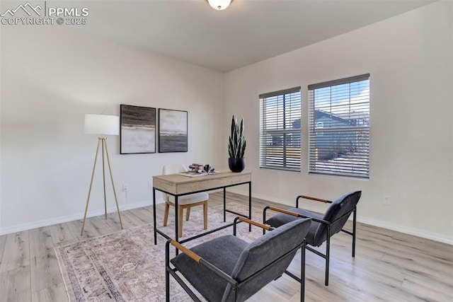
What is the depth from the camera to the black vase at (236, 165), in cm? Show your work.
Edges: (228, 165), (245, 165)
Physical span across the line of sight ≈ 22.4 cm
Apparent span = 245 − 228 = 17 px
Focal length ≈ 220 px
Distance from the camera = focal length × physical span / apparent span = 220 × 22.4 / 17 = 289.9 cm
